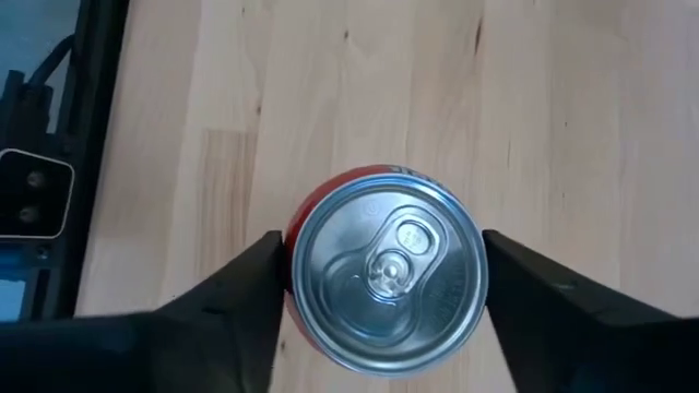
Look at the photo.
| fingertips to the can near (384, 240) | 0.021 m. |
